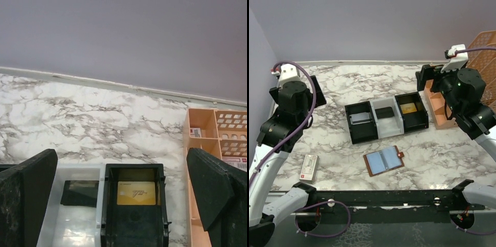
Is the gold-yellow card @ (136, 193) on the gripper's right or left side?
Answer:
right
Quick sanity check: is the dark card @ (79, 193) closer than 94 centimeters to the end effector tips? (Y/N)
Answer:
Y
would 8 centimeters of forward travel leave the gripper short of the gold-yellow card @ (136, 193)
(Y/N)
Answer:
Y
